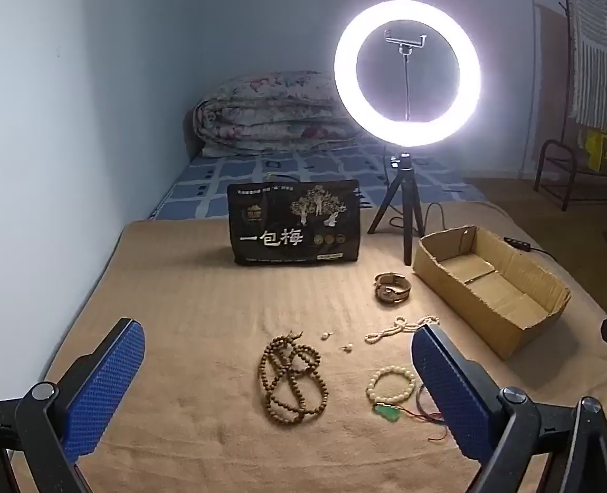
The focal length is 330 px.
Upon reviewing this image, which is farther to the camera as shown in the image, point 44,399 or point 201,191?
point 201,191

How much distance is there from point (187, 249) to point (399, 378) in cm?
47.3

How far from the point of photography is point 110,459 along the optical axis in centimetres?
25.8

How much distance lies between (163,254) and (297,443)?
46.3 cm

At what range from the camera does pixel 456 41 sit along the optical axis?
0.42 meters

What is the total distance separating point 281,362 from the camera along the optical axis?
0.41 metres

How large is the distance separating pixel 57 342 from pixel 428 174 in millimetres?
1152

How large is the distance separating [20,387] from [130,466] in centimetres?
20.8

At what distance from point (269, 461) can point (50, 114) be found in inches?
23.31

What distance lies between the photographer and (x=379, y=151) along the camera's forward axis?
4.315 ft

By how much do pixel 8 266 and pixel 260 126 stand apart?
3.539 ft

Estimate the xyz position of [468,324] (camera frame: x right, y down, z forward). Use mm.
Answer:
(254, 120, 443)

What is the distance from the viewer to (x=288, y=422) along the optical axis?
0.33 metres

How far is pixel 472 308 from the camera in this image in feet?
1.40

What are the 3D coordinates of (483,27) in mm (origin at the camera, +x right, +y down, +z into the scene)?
(1153, -1314, 1441)

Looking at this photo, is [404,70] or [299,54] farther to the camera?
[299,54]

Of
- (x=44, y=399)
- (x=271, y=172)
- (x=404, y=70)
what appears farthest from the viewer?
(x=271, y=172)

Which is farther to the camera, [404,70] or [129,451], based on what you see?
[404,70]

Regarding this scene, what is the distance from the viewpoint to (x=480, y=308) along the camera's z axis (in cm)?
40.5

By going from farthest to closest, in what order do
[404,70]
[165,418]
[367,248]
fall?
[367,248]
[404,70]
[165,418]

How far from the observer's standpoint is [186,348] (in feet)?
1.38

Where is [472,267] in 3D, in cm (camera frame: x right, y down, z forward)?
(32.5, 4.3, 56.3)

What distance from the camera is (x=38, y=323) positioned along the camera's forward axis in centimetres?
35.6
